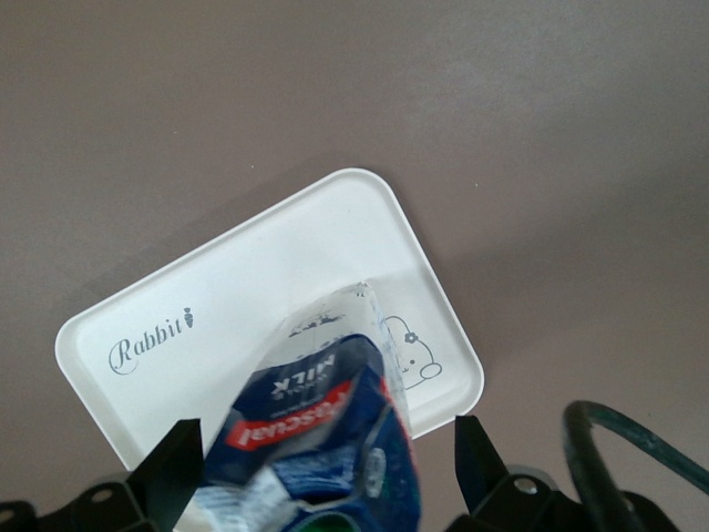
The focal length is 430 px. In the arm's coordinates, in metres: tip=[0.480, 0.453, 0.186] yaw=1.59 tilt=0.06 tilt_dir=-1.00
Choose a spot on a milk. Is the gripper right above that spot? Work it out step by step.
Milk: at (321, 433)
Where the gripper would land: (329, 423)
Offset right in the picture ≈ 0.001 m
Offset up in the picture ≈ 0.014 m (measured in the arm's xy plane; from this camera angle, the point appears below the landing spot)
Picture right, in the arm's axes = (cos(yaw), sin(yaw)) = (cos(1.59), sin(1.59)) = (-0.019, 1.000)
Picture up, in the arm's axes = (-sin(yaw), cos(yaw)) = (-1.000, -0.019)
Move = offset right × picture right + offset up × picture up = 0.001 × (-0.019, 1.000) + 0.014 × (-1.000, -0.019) = (-0.014, 0.001) m
Target = tip + move = (0.480, 0.453) + (-0.014, 0.001) = (0.466, 0.454) m
Length of the move = √((-0.014)² + 0.001²) = 0.014 m
Lined up (within 0.02 m)? 0.014 < 0.02, so yes
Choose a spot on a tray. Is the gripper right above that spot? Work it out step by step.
Tray: at (222, 288)
Where the gripper would land: (329, 423)
Offset right in the picture ≈ -0.104 m
Offset up in the picture ≈ 0.018 m
Picture right, in the arm's axes = (cos(yaw), sin(yaw)) = (cos(1.59), sin(1.59)) = (-0.019, 1.000)
Picture up, in the arm's axes = (-sin(yaw), cos(yaw)) = (-1.000, -0.019)
Move = offset right × picture right + offset up × picture up = -0.104 × (-0.019, 1.000) + 0.018 × (-1.000, -0.019) = (-0.016, -0.104) m
Target = tip + move = (0.480, 0.453) + (-0.016, -0.104) = (0.464, 0.349) m
Length of the move = √((-0.016)² + (-0.104)²) = 0.105 m
Lined up (within 0.02 m)? 0.105 ≥ 0.02, so no
